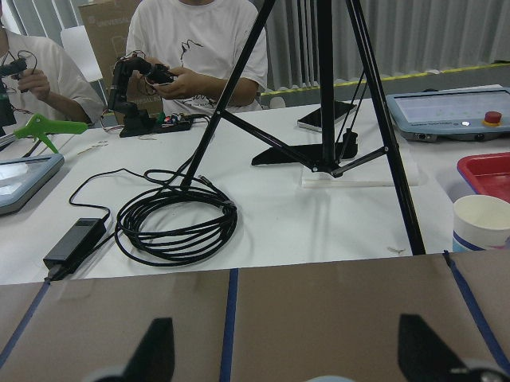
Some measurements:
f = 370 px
Is the cup at x=480, y=215 less than 70 centimetres away from the gripper tips or not? Reply YES or NO. YES.
